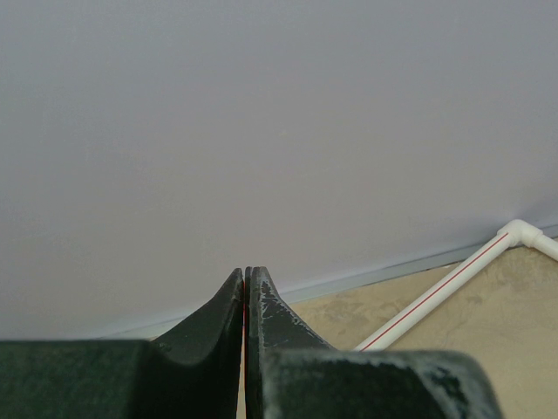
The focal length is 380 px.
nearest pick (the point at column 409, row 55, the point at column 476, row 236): The point at column 409, row 55
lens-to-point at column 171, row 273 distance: 21.3 inches
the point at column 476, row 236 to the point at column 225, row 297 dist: 25.2 inches
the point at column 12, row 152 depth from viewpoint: 15.0 inches
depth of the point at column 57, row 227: 17.7 inches
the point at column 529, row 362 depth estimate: 19.1 inches
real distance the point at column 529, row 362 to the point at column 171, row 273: 19.5 inches
